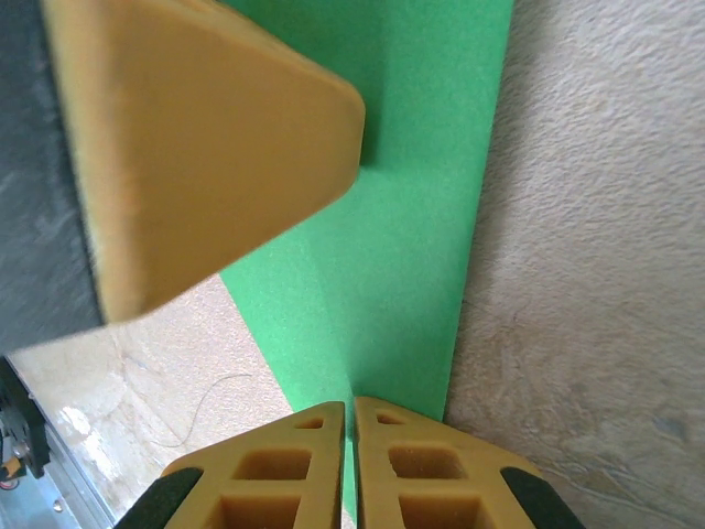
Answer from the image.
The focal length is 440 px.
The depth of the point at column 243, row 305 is 109 millimetres.
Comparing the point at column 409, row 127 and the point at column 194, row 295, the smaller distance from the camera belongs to the point at column 409, row 127.
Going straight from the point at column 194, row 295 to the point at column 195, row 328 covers 12 millimetres.
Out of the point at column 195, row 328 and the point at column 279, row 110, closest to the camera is the point at column 279, row 110.
